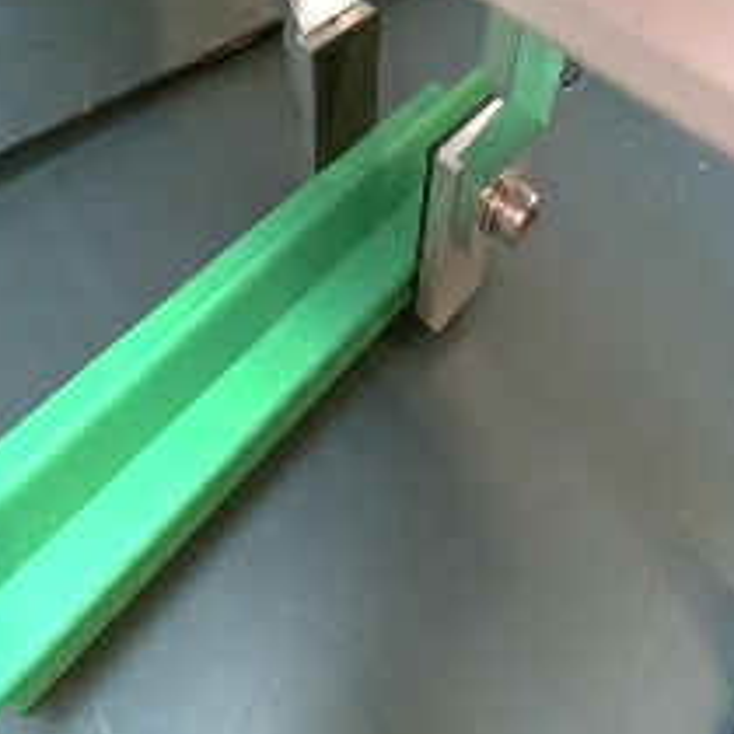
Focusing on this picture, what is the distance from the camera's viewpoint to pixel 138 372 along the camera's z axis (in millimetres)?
113

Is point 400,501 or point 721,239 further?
point 721,239

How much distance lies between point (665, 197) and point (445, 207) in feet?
0.32

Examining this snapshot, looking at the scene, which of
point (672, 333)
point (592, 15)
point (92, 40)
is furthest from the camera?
point (92, 40)

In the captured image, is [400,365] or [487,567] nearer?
[487,567]

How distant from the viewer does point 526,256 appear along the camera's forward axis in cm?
16.1

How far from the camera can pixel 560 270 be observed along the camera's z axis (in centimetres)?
15.9

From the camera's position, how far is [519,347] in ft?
0.48

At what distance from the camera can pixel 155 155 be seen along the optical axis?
0.18 meters

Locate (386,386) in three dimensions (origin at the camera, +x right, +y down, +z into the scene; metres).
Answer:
(0.005, 0.004, 0.139)

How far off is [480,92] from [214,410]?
9.8 cm

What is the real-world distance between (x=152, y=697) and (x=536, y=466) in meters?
0.09

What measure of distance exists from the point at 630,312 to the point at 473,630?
0.08 m

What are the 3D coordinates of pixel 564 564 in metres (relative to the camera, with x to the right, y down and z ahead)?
(0.043, 0.032, 0.121)

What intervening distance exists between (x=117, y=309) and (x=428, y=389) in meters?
0.09

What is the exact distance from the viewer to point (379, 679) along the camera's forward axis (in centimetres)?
10.9

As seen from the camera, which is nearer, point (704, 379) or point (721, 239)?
point (704, 379)

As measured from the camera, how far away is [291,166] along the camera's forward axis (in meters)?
0.18

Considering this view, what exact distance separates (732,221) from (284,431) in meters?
0.15

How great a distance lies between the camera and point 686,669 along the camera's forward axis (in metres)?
0.11

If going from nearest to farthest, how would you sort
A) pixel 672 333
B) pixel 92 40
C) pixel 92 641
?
pixel 92 641, pixel 672 333, pixel 92 40

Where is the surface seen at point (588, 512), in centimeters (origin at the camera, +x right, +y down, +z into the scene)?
(5.1, 2.5, 12.6)

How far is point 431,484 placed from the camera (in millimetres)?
128
